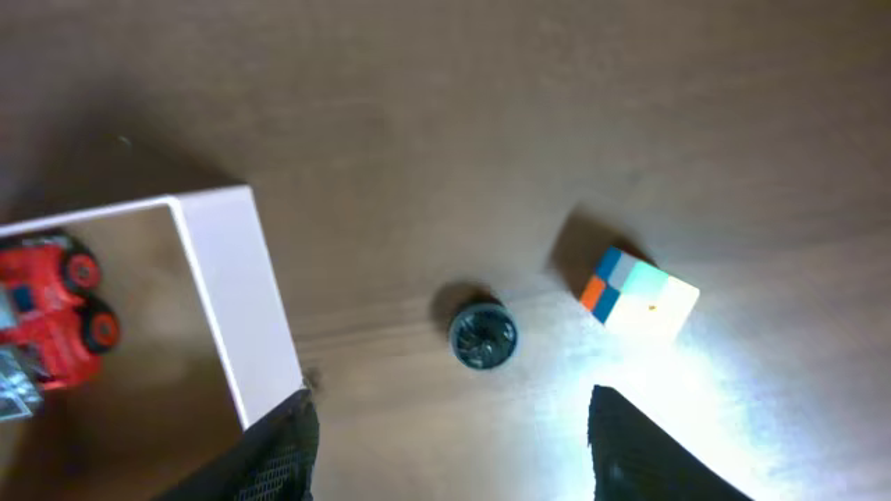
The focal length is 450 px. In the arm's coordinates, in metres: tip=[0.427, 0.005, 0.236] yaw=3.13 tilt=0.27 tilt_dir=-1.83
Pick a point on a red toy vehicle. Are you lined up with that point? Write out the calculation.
Red toy vehicle: pixel (57, 320)
Where the gripper would land: (421, 240)
Gap right in the picture: about -0.230 m
Gap up in the picture: about -0.045 m
Picture right, in the arm's axes = (cos(yaw), sin(yaw)) = (cos(3.13), sin(3.13)) = (-1.000, 0.012)
Picture up, in the arm's axes = (-sin(yaw), cos(yaw)) = (-0.012, -1.000)
Move = gap right * picture right + gap up * picture up = -0.230 * (-1.000, 0.012) + (-0.045) * (-0.012, -1.000) = (0.231, 0.042) m
Target = tip + move = (0.427, 0.005) + (0.231, 0.042) = (0.658, 0.047) m
Length of the move = sqrt(0.231^2 + 0.042^2) = 0.235 m
Lined up (within 0.02 m)? 0.235 >= 0.02, so no
